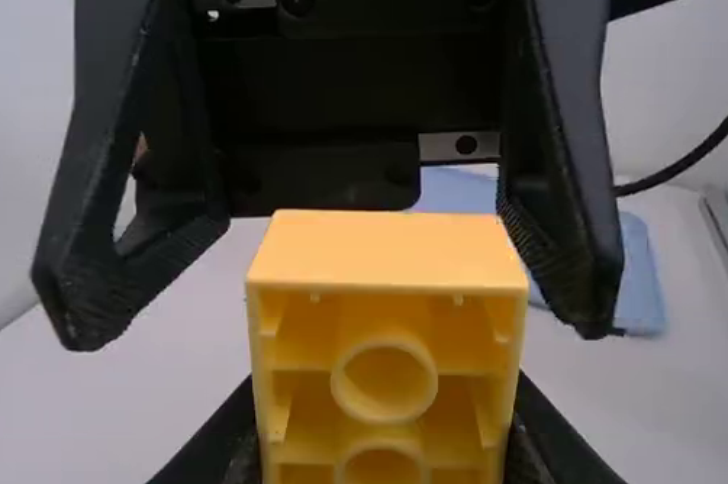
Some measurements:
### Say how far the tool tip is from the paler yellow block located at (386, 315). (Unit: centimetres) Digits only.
3.3

